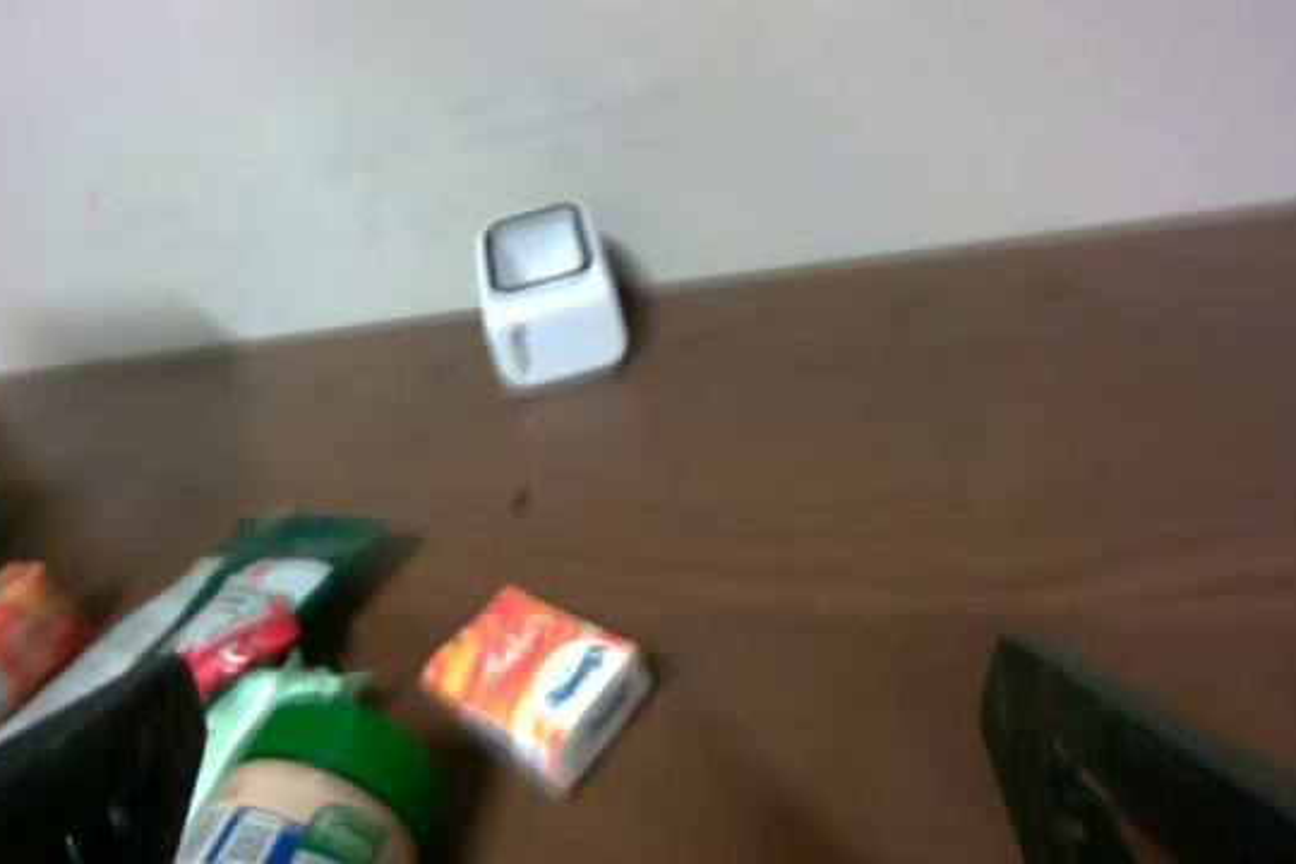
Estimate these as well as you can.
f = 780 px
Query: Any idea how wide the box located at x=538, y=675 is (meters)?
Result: Roughly 0.071 metres.
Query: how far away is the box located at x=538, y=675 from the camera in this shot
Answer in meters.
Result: Roughly 0.283 metres.
